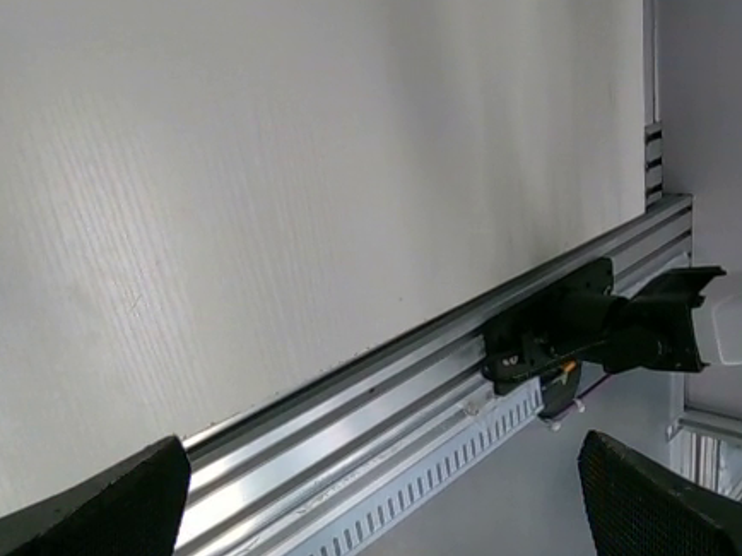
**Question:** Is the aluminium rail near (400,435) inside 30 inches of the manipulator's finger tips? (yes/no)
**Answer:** Yes

